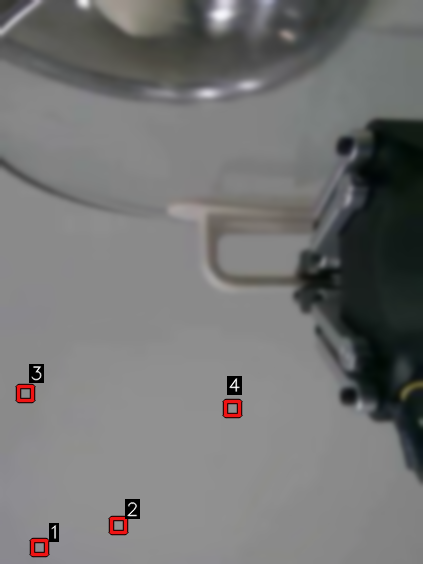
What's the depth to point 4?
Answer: 538 millimetres.
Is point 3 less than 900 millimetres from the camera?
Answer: yes
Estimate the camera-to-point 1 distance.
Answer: Its depth is about 552 millimetres.
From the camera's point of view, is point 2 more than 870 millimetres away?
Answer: no
